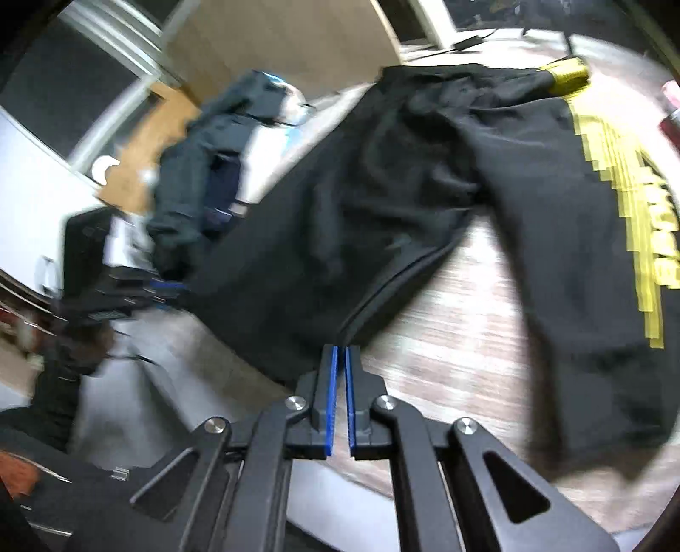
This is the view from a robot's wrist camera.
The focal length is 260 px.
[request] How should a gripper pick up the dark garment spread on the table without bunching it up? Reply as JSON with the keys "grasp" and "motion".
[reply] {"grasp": "Pinch a single edge, such as the hem of a leg, lightly between the fingertips", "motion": "Lift slowly and keep the fabric spread out, ideally with a second gripper holding another edge"}
[request] Identify the one closer to the camera: the point at (382, 202) or the point at (473, 388).
[reply] The point at (473, 388)
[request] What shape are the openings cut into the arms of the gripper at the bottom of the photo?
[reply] They are roughly triangular.
[request] Which is farther out, the black trousers seen at (383, 212) or the point at (511, 343)?
[reply] The black trousers seen at (383, 212)
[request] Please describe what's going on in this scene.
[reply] A pair of black trousers is spread out on a pale, patterned tabletop, with a gripper reaching in from the bottom of the view. Another dark robotic gripper at the left is at the edge of the fabric. More dark clothing is heaped behind it, and a yellow measuring tape or similar yellow strip lies at the right.
[request] Which sits closer to the camera, the point at (199, 79) or the point at (332, 270), in this frame?
[reply] The point at (332, 270)
